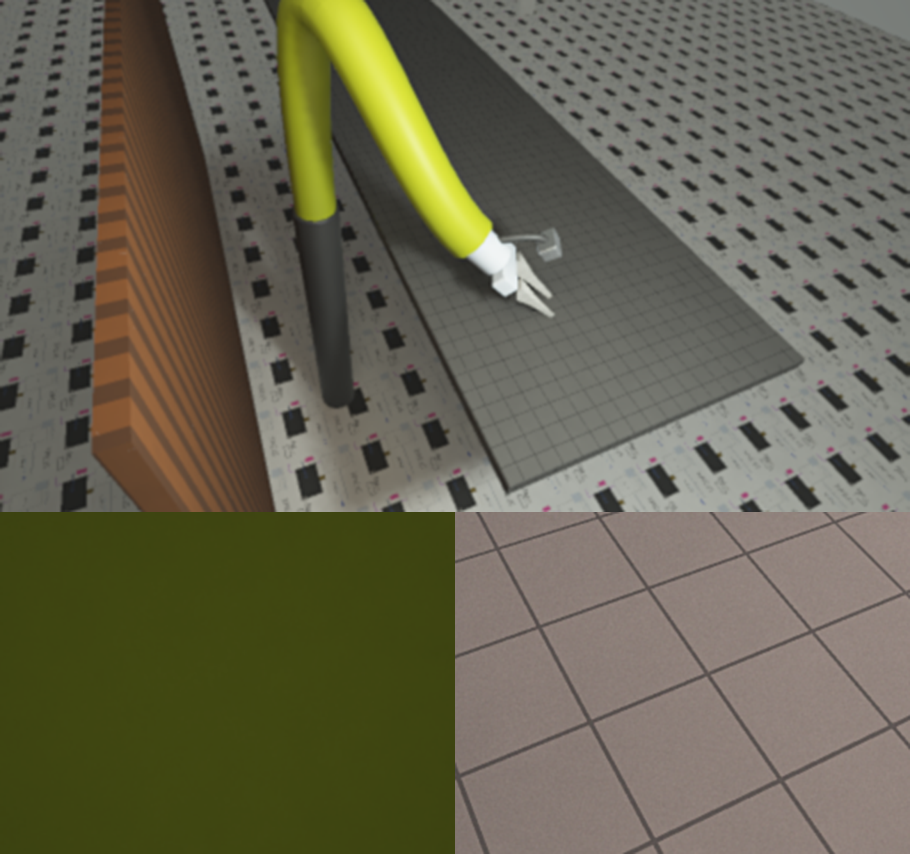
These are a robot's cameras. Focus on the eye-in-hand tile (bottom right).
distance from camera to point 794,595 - 16.8 cm
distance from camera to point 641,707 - 14.3 cm
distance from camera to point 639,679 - 14.8 cm
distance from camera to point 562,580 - 16.3 cm
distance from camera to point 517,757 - 13.3 cm
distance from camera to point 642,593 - 16.3 cm
